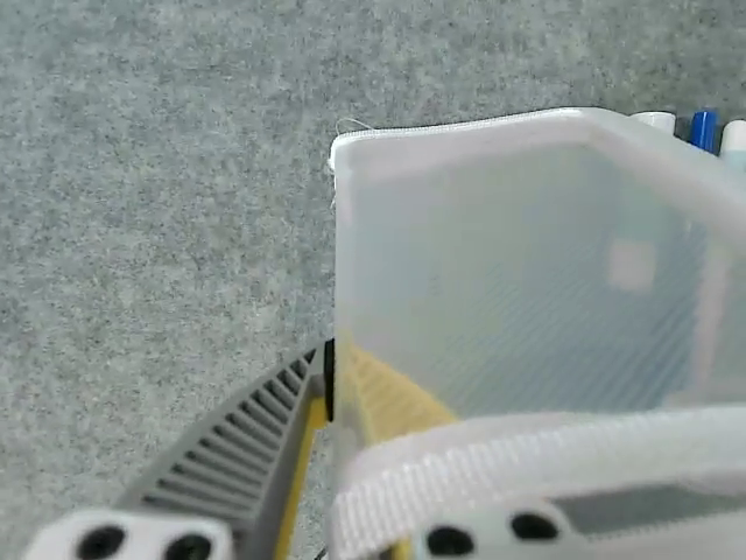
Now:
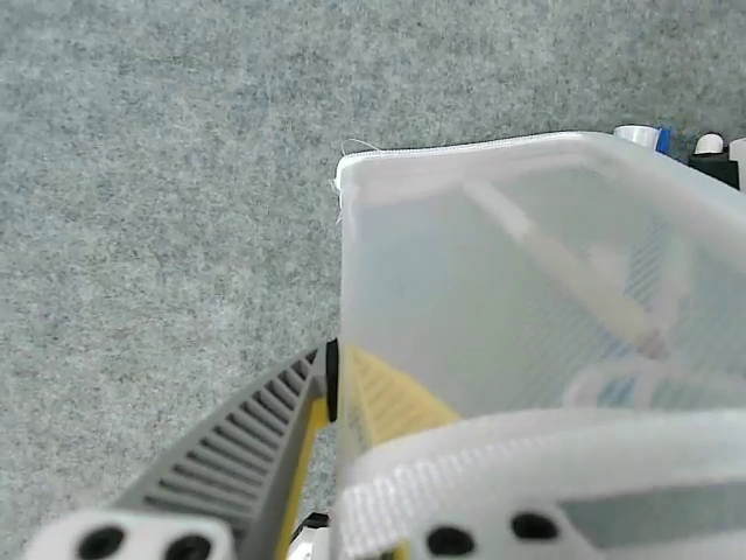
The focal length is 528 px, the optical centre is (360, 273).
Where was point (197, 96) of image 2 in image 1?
[234, 102]
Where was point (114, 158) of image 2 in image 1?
[155, 164]
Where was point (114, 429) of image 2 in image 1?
[153, 432]
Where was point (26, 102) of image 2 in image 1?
[72, 113]
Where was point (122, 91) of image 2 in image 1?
[163, 100]
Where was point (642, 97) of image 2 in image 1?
[682, 88]
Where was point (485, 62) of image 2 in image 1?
[518, 59]
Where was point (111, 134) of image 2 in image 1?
[151, 142]
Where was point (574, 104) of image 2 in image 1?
[611, 97]
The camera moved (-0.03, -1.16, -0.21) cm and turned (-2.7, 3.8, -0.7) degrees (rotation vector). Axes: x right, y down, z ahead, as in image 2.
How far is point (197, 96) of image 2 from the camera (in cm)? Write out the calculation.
Match in image 1: (234, 102)
Lens distortion: small
With the camera's turn undone = (234, 102) rotated by (2.7, -3.8, 0.7) degrees = (196, 69)
Shift in y = 69 - 96 = -27 px
Pixels from centre = 69 - 273 = -204 px
Depth = (focal length * move down - pixels from centre * move ahead) / shift = (528 * (-1.16) - (-204) * (-0.21)) / (-27) = (-612.48 - 42.84) / (-27) = -655.32 / (-27) = 24.3 cm
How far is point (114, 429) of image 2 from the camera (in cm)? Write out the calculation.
Match in image 1: (153, 432)
Lens distortion: small
With the camera's turn undone = (153, 432) rotated by (2.7, -3.8, 0.7) degrees = (113, 407)
Shift in y = 407 - 429 = -22 px
Pixels from centre = 407 - 273 = 134 px
Depth = (focal length * move down - pixels from centre * move ahead) / shift = (528 * (-1.16) - 134 * (-0.21)) / (-22) = (-612.48 - (-28.14)) / (-22) = -584.34 / (-22) = 26.6 cm
